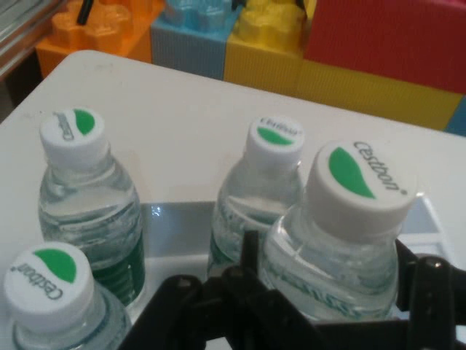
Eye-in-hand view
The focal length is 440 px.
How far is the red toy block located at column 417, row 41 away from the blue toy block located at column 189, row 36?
41.8 centimetres
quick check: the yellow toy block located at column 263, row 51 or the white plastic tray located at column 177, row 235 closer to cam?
the white plastic tray
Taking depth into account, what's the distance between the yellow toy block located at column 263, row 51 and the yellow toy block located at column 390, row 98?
26.1 centimetres
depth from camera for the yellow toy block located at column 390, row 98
85.6 centimetres
